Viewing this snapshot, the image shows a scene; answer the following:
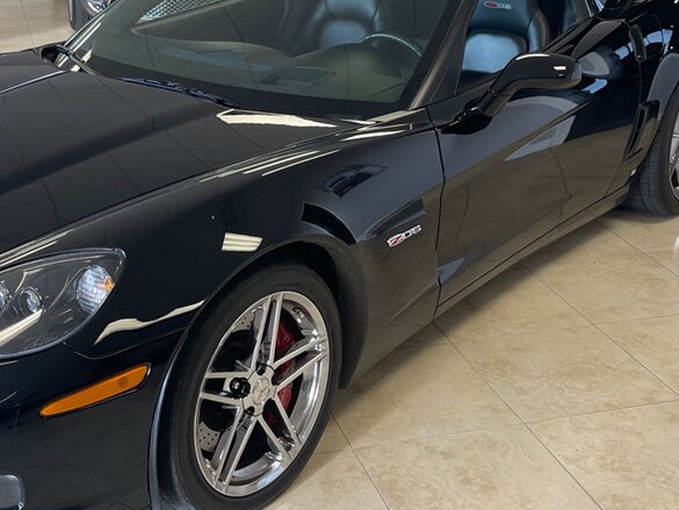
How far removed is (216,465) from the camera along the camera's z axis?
92.8 inches

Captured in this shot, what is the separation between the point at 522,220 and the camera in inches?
130

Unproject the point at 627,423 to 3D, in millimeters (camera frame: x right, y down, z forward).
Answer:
(769, 448, 2993)

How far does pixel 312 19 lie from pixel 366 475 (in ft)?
4.17

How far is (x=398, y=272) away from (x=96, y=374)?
96cm

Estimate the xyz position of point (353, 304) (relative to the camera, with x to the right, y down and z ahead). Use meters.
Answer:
(0.03, 0.12, 2.62)

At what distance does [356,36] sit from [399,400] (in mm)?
1012

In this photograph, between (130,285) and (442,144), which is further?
(442,144)

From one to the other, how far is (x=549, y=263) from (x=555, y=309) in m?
0.40

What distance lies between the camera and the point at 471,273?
123 inches

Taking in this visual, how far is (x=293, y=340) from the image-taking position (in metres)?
2.51

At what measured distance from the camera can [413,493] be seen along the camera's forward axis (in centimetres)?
264

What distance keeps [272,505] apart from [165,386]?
1.89 ft

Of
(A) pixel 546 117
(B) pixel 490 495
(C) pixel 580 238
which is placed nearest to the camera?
(B) pixel 490 495

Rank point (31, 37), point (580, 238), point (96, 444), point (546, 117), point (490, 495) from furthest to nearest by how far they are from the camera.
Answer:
1. point (31, 37)
2. point (580, 238)
3. point (546, 117)
4. point (490, 495)
5. point (96, 444)

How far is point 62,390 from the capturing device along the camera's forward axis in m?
1.96

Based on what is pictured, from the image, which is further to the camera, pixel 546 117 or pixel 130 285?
pixel 546 117

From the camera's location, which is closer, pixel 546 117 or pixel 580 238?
pixel 546 117

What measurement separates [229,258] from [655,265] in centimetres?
225

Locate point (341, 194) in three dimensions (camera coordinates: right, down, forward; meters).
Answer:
(0.00, -0.14, 2.50)

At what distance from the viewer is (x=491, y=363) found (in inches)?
128

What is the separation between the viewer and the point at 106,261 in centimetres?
208

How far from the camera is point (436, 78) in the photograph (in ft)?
9.39
